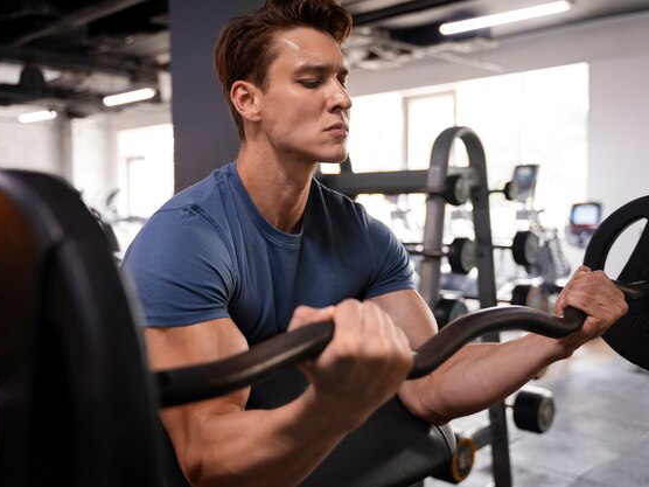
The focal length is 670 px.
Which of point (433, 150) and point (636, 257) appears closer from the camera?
point (636, 257)

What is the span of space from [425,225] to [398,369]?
2344mm

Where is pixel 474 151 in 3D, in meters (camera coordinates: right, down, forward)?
(0.66, -0.40, 2.94)

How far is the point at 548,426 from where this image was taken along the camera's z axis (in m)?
2.72

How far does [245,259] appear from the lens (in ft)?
3.85

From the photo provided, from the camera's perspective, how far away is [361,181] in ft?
9.71

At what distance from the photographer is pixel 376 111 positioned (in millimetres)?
9554

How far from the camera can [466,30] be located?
7.01 m

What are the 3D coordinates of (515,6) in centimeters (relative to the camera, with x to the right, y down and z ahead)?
(192, -238, 674)

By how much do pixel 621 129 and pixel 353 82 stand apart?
3672 millimetres

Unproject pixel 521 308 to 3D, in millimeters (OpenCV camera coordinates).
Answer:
(241, 80, 821)

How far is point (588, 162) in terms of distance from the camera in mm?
7278

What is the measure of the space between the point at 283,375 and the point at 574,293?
0.49 m

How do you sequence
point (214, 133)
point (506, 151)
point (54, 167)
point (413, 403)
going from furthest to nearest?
point (54, 167) > point (506, 151) > point (214, 133) > point (413, 403)

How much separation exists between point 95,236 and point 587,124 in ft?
25.0

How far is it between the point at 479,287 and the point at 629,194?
4.85 meters

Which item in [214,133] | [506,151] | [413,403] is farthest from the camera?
[506,151]

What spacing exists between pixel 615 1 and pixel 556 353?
21.2 ft

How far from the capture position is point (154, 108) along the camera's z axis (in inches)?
465

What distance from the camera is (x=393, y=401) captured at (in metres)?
1.28

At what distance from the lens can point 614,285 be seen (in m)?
1.07

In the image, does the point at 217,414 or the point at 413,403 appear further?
the point at 413,403

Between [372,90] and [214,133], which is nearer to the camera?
[214,133]
